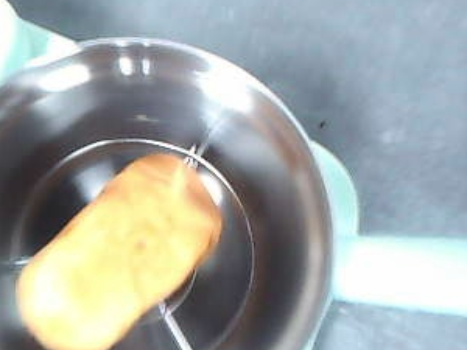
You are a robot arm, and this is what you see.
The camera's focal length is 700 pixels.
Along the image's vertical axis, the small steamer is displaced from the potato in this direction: up.
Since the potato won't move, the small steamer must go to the left in the image to meet it.
